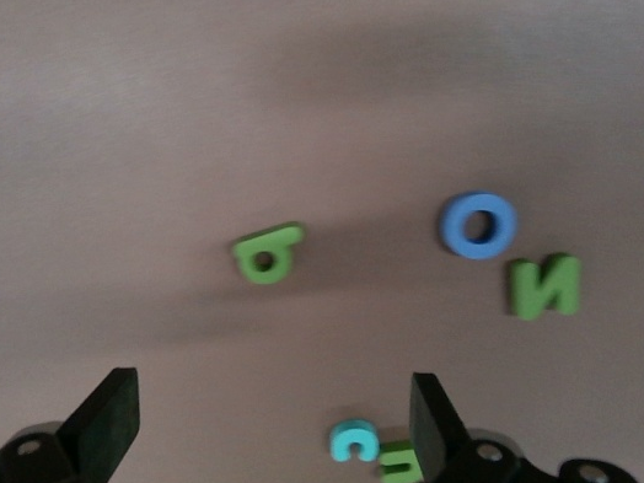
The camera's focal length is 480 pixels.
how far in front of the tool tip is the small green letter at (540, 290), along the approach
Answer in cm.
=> 7.4 centimetres
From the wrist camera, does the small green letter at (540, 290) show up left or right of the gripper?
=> Right
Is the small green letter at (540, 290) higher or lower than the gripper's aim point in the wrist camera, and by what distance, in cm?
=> Up by 1.9 centimetres
